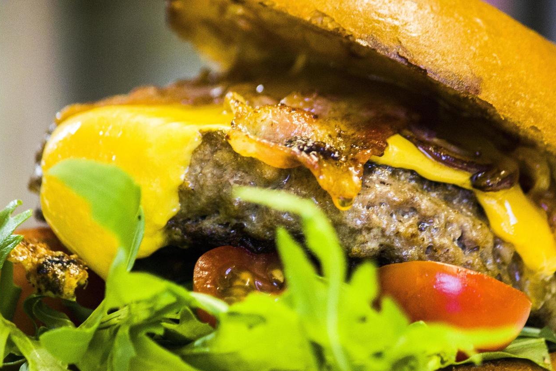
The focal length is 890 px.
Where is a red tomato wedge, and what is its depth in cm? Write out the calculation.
Location: (455, 297)
Edge pixels: (379, 276), (528, 316)
Span in the image = sqrt((528 - 379)^2 + (316 - 276)^2) = 154 px
Physical span ≈ 2.7 cm
Distance = focal length * physical span / span in the image = 890 * 2.7 / 154 = 15.6 cm
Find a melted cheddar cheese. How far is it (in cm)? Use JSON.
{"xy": [169, 163], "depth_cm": 16.0}
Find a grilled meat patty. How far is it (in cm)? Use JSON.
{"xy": [359, 228], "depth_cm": 16.2}
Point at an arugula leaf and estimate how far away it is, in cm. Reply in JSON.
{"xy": [316, 244], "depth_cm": 12.8}
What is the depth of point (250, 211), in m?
0.164
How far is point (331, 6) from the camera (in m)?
0.160
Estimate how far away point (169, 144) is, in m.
0.160
